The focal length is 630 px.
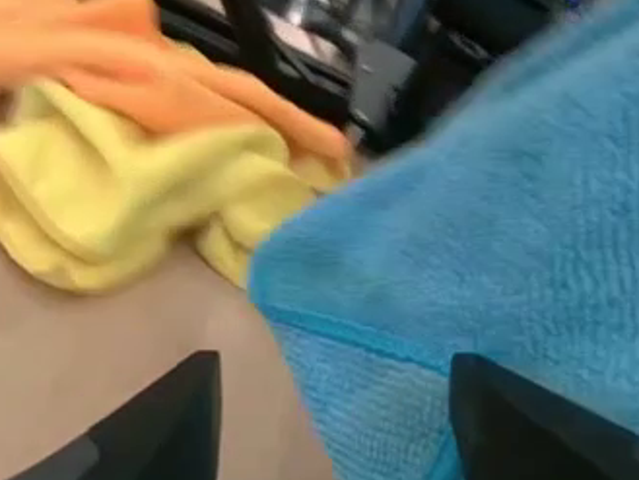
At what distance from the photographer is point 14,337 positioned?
23.0 cm

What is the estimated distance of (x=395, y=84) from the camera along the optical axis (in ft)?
1.867

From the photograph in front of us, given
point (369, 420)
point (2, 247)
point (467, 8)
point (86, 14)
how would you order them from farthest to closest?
point (467, 8)
point (86, 14)
point (2, 247)
point (369, 420)

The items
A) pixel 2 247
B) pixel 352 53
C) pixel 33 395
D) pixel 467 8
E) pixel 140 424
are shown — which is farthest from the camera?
pixel 352 53

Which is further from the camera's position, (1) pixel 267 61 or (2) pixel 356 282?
(1) pixel 267 61

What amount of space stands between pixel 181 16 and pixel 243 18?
59mm

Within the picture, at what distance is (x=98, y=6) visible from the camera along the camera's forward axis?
363mm

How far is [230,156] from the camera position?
31.6cm

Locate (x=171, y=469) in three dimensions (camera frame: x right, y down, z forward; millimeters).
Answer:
(-19, 30, 79)

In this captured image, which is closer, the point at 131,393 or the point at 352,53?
the point at 131,393

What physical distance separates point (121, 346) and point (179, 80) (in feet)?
0.472

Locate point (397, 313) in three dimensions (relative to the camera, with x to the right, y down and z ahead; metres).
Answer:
(0.015, 0.014, 0.122)

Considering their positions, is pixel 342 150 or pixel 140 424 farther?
pixel 342 150

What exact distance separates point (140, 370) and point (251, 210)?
11.0 centimetres

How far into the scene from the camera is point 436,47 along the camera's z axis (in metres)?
0.475

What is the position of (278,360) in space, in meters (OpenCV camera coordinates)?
(-0.019, 0.056, 0.286)

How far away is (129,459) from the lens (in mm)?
68

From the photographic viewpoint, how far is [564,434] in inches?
2.84

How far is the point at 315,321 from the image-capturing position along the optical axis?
0.441 feet

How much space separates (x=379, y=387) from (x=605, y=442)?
5.6 centimetres

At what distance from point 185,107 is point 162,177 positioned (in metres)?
0.048

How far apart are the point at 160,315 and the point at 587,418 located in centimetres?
22.2

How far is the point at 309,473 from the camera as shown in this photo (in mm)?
247
